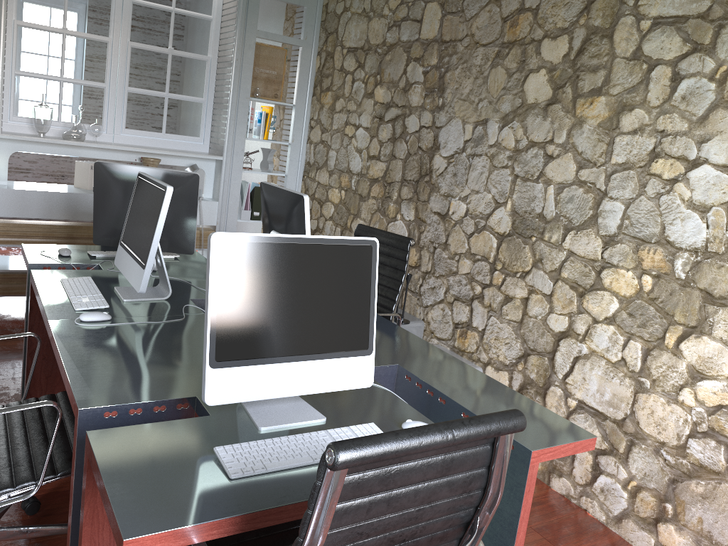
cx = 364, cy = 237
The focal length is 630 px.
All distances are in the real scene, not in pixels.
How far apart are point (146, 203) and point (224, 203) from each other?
2383 millimetres

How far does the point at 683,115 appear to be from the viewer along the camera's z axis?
246cm

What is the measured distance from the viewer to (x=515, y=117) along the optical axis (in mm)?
3202

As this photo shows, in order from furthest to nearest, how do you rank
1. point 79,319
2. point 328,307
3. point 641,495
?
1. point 641,495
2. point 79,319
3. point 328,307

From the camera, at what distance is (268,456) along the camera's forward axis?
1431mm

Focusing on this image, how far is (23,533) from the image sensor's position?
1955 millimetres

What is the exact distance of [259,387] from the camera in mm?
1576

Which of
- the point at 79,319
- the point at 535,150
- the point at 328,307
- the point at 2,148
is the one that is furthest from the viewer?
the point at 2,148

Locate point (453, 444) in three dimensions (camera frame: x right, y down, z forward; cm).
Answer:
(15, 35, 107)

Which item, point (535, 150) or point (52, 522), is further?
point (535, 150)

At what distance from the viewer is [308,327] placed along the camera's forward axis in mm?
1645

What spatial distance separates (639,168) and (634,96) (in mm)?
305

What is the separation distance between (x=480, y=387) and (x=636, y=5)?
1.75 meters

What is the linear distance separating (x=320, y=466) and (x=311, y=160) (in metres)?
4.26

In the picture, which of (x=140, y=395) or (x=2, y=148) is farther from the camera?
(x=2, y=148)

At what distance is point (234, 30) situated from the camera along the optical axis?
4682 mm

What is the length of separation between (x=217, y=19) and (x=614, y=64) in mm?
3268

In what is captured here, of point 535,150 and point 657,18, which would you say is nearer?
point 657,18

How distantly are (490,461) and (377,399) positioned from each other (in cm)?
69

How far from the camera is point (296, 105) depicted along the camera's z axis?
5045 mm

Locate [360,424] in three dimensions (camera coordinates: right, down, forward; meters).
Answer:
(-0.01, 0.50, 1.68)

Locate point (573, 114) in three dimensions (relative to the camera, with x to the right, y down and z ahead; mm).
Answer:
(963, -569, 2896)

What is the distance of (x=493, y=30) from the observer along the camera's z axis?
133 inches
